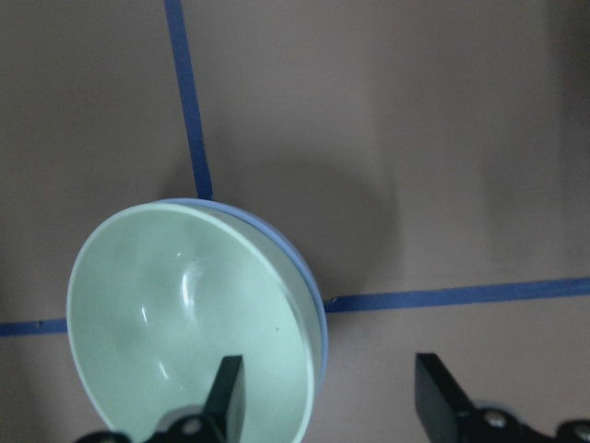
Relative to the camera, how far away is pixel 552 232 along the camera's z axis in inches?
8.83

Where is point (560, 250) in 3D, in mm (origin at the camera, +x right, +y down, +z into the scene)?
(139, 15, 225)

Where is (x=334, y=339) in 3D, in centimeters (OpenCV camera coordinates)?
(2.2, 7.1, 25.9)

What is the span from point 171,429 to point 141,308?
0.146 meters

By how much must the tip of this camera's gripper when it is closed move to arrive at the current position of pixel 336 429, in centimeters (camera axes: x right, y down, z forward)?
(1.3, 7.3, 10.9)

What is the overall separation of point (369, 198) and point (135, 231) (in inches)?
4.90

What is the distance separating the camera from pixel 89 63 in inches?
10.00

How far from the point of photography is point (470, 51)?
0.706 ft

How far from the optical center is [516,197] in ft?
0.736

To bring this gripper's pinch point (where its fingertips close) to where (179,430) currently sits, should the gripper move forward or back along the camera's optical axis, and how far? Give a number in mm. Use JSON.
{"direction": "back", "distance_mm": 54}

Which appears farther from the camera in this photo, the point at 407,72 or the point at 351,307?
the point at 351,307

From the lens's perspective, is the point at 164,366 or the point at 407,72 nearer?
the point at 407,72

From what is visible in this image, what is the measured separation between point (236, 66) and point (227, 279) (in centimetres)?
12.0

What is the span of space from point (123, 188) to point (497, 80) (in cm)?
22.0

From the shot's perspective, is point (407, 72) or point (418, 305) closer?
point (407, 72)

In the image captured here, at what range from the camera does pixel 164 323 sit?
249mm

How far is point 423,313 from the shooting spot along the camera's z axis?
245 millimetres

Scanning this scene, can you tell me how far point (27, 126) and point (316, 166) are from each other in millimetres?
186

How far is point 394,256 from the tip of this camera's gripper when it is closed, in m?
0.100

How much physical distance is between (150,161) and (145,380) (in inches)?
4.98

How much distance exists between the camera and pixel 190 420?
10.9 centimetres

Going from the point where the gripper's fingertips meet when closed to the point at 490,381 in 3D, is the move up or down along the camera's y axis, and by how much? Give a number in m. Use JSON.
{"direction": "down", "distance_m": 0.034}

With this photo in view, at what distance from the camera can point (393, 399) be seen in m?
0.259

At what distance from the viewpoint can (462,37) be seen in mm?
215

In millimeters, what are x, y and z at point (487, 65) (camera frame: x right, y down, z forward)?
(96, -79, 215)
